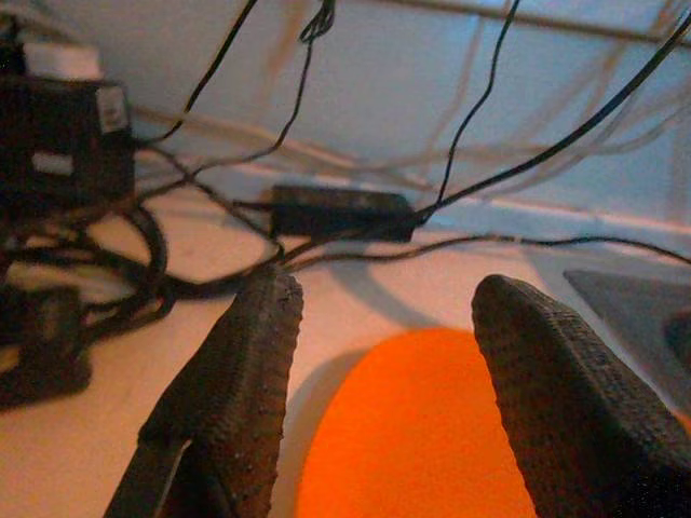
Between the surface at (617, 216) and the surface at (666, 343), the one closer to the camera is the surface at (666, 343).
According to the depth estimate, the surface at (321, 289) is 13 inches from the camera.
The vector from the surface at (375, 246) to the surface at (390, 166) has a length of 3 inches.
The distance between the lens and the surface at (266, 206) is 16 inches.
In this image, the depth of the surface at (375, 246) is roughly 16 inches.
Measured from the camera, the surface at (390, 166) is 17 inches away.
